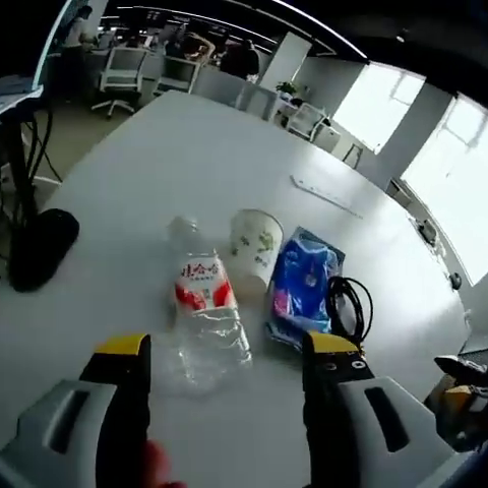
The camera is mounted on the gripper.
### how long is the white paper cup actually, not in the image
approx. 0.095 meters

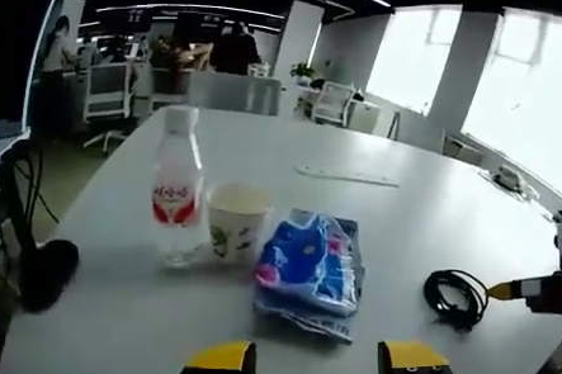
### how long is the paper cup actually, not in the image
approx. 0.091 meters

